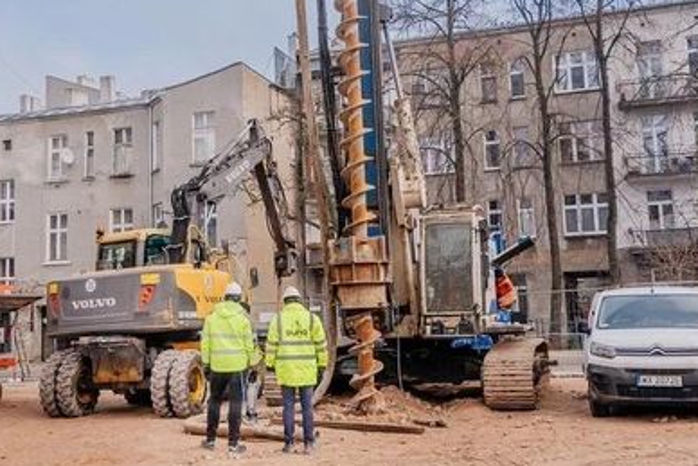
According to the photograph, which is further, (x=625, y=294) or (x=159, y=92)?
(x=159, y=92)

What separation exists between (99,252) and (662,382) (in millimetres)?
9579

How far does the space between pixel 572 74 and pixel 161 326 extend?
2801 cm

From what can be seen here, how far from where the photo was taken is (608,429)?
1284 centimetres

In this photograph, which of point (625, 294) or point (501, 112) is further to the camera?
point (501, 112)

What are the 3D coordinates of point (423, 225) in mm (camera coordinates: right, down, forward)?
(1139, -117, 14951)

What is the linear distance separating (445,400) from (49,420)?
21.4ft

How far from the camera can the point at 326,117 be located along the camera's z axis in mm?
14118

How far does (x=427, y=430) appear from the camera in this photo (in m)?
12.7

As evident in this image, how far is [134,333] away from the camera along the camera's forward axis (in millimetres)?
15269

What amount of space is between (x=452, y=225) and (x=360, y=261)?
2.42 meters

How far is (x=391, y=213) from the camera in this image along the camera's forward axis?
14.3 metres

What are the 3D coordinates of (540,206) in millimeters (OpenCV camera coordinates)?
(7452, -1080, 38276)

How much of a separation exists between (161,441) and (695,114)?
29995 mm

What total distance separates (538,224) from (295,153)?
421 inches

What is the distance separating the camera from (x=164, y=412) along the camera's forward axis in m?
14.6

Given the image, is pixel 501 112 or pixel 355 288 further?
pixel 501 112

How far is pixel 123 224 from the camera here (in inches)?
1466

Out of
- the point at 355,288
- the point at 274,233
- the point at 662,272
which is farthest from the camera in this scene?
the point at 662,272

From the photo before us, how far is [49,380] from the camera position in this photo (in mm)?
15212

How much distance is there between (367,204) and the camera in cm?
1357

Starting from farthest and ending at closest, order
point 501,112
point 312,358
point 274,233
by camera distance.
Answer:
point 501,112 > point 274,233 > point 312,358

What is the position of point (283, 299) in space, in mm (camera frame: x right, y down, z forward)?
(-779, 782, 11366)
